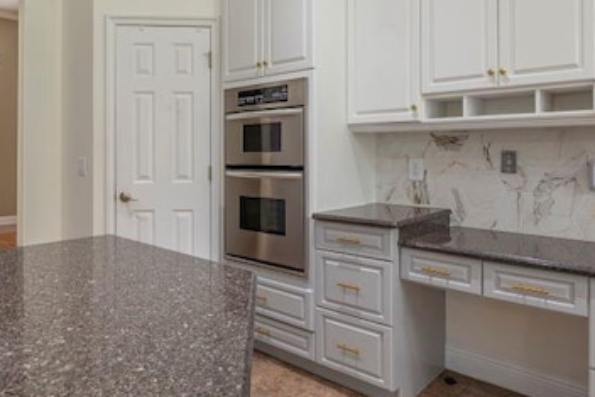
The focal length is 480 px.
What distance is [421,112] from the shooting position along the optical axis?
2.50m

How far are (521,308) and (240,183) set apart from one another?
5.72 feet

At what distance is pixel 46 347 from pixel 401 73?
7.10 feet

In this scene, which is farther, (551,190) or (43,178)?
(43,178)

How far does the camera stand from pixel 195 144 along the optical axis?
3.26 meters

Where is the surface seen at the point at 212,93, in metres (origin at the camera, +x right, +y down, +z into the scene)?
(-0.58, -0.72, 3.23)

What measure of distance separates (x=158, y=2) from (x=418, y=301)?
249 centimetres

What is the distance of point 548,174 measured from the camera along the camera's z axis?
2.40 metres

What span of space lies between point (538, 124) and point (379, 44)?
930 mm

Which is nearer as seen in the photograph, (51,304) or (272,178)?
(51,304)

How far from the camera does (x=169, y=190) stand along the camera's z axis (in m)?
3.28

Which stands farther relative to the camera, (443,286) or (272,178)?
(272,178)

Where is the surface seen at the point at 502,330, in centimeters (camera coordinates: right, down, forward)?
(111, 70, 269)

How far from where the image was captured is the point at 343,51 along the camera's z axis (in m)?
2.78

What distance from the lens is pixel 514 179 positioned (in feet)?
8.25

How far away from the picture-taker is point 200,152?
326 centimetres

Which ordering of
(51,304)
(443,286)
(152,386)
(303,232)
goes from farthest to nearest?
(303,232)
(443,286)
(51,304)
(152,386)

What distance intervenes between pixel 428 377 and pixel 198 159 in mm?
1935

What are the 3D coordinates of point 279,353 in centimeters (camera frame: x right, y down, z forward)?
(-11, 93, 305)

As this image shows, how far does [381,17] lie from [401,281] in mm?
1422

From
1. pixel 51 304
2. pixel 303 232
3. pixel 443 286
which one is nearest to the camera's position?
pixel 51 304

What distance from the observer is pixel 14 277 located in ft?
4.33

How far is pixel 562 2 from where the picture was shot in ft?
6.52
